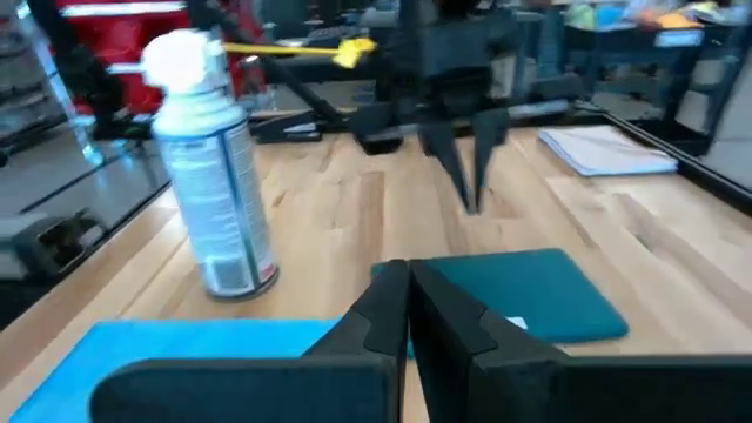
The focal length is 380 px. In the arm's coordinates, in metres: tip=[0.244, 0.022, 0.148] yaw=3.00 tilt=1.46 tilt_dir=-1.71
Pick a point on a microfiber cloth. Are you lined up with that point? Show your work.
Microfiber cloth: pixel (119, 342)
Spot straight below the gripper: below the image
Offset right in the image ≈ -0.226 m
Offset up in the image ≈ 0.133 m
Image right, in the arm's axes = (cos(yaw), sin(yaw)) = (cos(3.00), sin(3.00)) = (-0.990, 0.141)
Image up, in the arm's axes = (-sin(yaw), cos(yaw)) = (-0.141, -0.990)
Move = offset right · image right + offset up · image up = -0.226 · (-0.990, 0.141) + 0.133 · (-0.141, -0.990) = (0.205, -0.164) m
New position = tip + move = (0.244, 0.022) + (0.205, -0.164) = (0.449, -0.142) m
Distance to move = √(0.205² + (-0.164)²) = 0.263 m
Lined up (within 0.02 m)? 0.263 ≥ 0.02, so no
